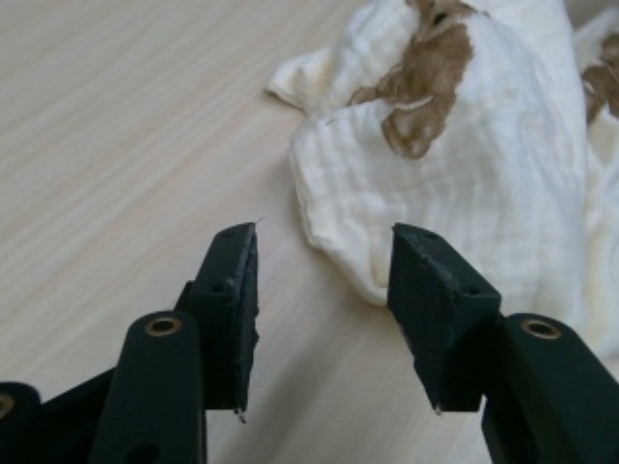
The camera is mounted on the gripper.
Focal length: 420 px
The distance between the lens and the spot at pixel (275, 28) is 0.23 m.
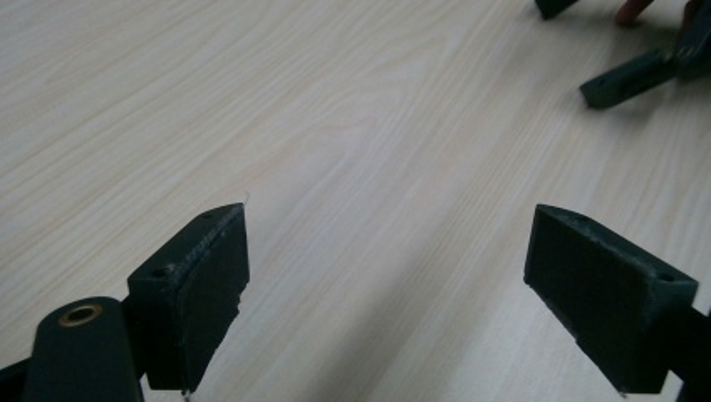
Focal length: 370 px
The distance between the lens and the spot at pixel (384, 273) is 0.17 m.
